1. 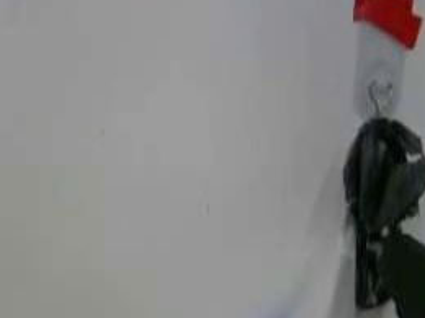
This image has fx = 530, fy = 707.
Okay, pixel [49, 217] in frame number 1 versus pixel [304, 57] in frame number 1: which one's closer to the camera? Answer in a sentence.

The nearer one is pixel [49, 217] in frame number 1.

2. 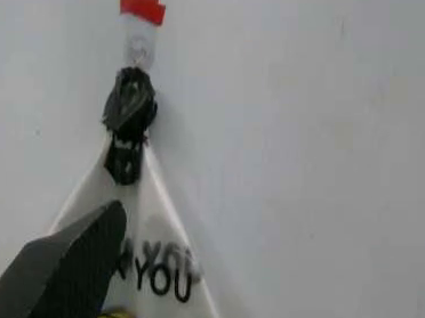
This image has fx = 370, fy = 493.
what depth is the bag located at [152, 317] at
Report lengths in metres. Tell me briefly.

Roughly 0.458 metres.

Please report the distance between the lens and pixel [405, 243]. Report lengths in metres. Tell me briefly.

Estimated at 0.472 metres.

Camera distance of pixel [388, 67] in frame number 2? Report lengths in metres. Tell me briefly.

Close to 0.485 metres.

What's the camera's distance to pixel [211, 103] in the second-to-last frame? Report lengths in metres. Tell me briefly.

About 0.419 metres from the camera.

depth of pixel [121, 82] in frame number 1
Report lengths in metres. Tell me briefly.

Depth: 0.397 metres.

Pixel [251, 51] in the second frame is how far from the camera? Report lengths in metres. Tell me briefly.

Somewhere near 0.499 metres.

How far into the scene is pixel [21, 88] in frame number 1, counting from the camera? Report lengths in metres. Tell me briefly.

About 0.374 metres.

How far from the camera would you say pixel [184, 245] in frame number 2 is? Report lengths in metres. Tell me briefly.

0.451 metres or so.

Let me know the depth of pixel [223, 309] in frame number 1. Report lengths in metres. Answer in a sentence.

It's about 0.420 metres away.

